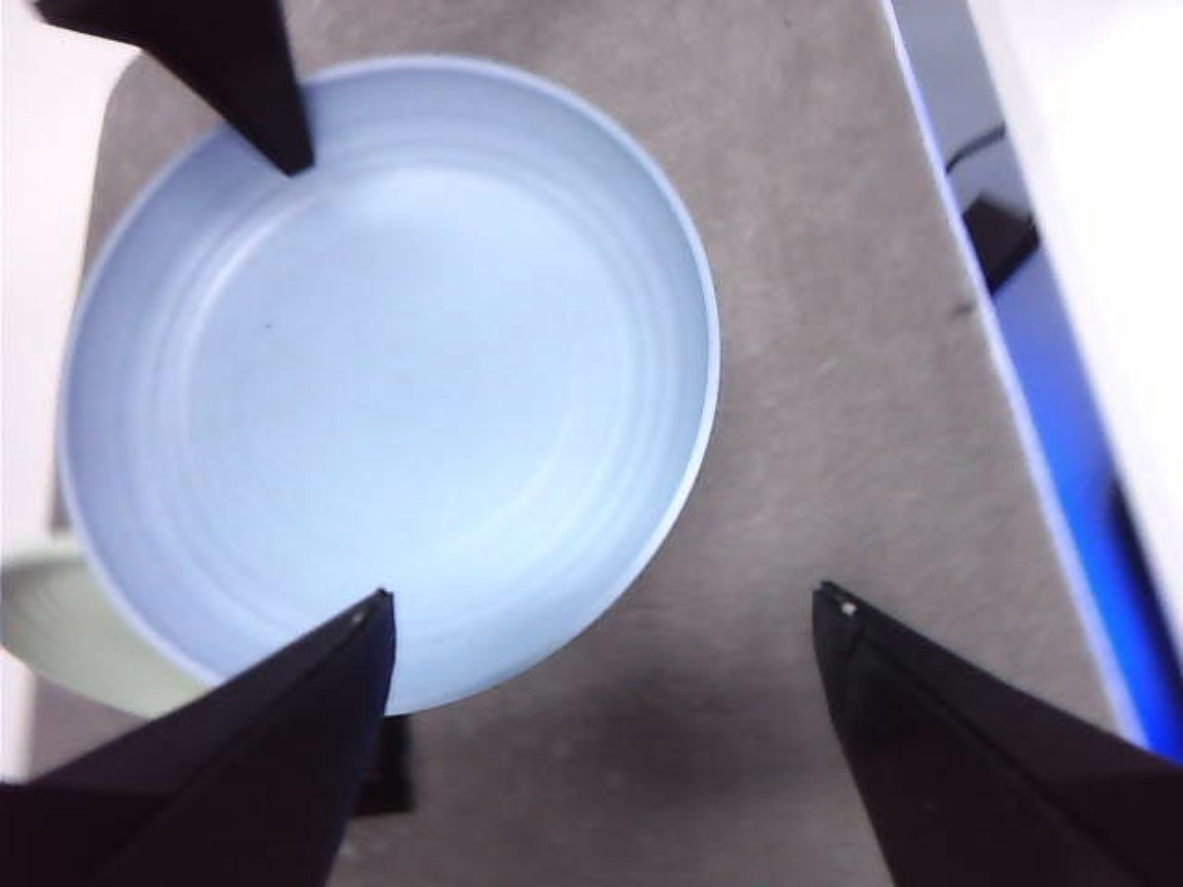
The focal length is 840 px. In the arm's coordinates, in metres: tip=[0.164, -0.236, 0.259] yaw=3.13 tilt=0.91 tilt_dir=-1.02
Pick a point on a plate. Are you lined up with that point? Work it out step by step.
Plate: at (413, 368)
Where the gripper would land if lowered straight down: (974, 708)
Offset right in the picture ≈ -0.106 m
Offset up in the picture ≈ 0.094 m
Picture right, in the arm's axes = (cos(yaw), sin(yaw)) = (cos(3.13), sin(3.13)) = (-1.000, 0.012)
Picture up, in the arm's axes = (-sin(yaw), cos(yaw)) = (-0.012, -1.000)
Move = offset right × picture right + offset up × picture up = -0.106 × (-1.000, 0.012) + 0.094 × (-0.012, -1.000) = (0.105, -0.095) m
Goal = tip + move = (0.164, -0.236) + (0.105, -0.095) = (0.269, -0.331) m
Length of the move = √(0.105² + (-0.095)²) = 0.142 m
Lined up (within 0.02 m)? 0.142 ≥ 0.02, so no
